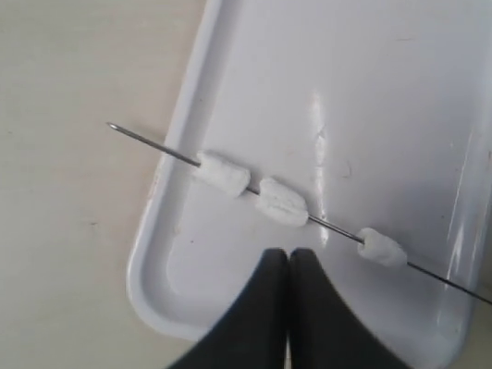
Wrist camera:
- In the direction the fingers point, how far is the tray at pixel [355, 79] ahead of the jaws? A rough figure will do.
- 17 cm
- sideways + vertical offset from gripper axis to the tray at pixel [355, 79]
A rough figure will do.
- right: 4 cm and up: 2 cm
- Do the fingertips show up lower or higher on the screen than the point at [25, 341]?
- higher
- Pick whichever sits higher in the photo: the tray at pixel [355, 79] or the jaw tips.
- the tray at pixel [355, 79]
